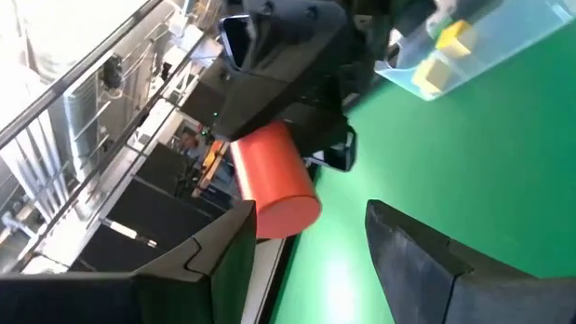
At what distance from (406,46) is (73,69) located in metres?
3.128

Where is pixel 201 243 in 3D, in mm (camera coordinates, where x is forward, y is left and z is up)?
(71, 21, -19)

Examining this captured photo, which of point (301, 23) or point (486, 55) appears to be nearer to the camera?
point (301, 23)

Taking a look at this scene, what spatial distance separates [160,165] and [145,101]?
121.6 centimetres

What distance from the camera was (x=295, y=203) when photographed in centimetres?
12.3

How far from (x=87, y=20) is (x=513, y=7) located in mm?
3415

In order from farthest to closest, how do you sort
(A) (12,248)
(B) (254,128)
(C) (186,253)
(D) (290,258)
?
1. (A) (12,248)
2. (D) (290,258)
3. (B) (254,128)
4. (C) (186,253)

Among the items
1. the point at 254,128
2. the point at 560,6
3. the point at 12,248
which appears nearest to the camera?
the point at 254,128

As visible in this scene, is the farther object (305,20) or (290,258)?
(290,258)

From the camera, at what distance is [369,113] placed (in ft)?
1.771

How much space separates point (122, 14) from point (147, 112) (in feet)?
4.295

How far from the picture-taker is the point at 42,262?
3.306 m

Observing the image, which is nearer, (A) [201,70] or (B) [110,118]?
(B) [110,118]

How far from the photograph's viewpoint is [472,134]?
0.300m

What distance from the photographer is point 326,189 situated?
534 mm

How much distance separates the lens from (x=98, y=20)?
284.8 centimetres

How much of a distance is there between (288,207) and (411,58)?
39.0cm

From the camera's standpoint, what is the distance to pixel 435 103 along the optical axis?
38.2cm

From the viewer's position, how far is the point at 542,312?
0.042m

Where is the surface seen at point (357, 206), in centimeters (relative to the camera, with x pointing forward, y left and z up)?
(41.6, -9.6, -6.1)

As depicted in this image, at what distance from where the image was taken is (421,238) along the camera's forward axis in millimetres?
75

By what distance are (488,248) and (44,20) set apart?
10.671 ft

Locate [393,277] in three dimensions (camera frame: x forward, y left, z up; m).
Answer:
(0.086, -0.030, -0.033)
